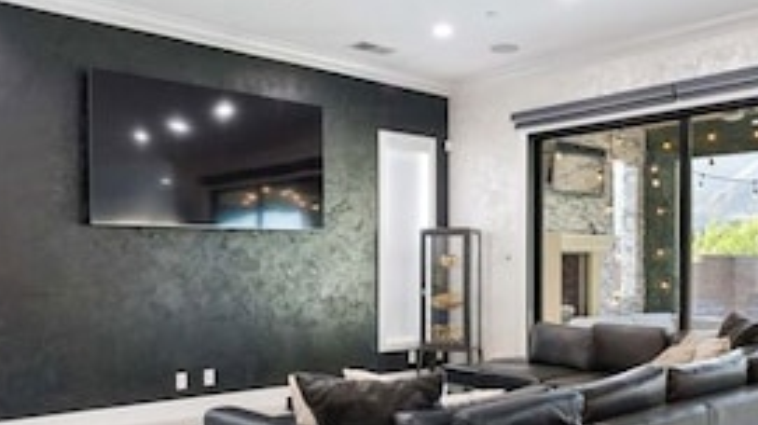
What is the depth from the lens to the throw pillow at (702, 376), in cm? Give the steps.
Edges: (666, 388), (748, 366)
True span parallel to the image plane ≈ 38.9 cm
Apparent span = √((748 - 666)² + (388 - 366)²) = 85 px
Focal length ≈ 770 px
Depth = focal length · true span / apparent span = 770 · 38.9 / 85 = 352.4 cm
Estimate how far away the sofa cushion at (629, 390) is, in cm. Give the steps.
Edges: (583, 403), (667, 381)
True span parallel to the image plane ≈ 34.5 cm
Apparent span = √((667 - 583)² + (403 - 381)²) = 87 px
Depth = focal length · true span / apparent span = 770 · 34.5 / 87 = 305.3 cm
